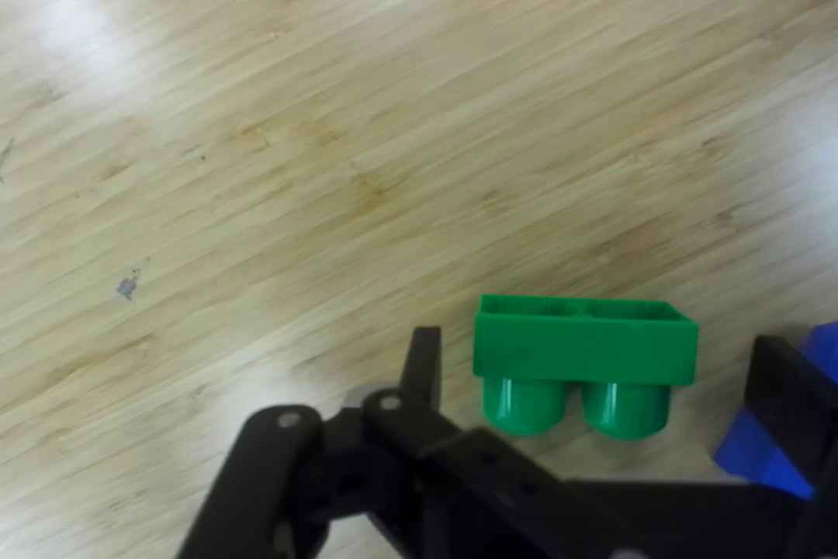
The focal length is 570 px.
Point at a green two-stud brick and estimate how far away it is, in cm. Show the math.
Pixel: (615, 346)
Edges: (473, 363), (694, 372)
Size in the image = √((694 - 473)² + (372 - 363)²) = 221 px
Real size ≈ 5.8 cm
Distance = focal length · real size / size in the image = 570 · 5.8 / 221 = 15.0 cm
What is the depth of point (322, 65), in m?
0.18
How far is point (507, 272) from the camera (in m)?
0.18
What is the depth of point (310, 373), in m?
0.19
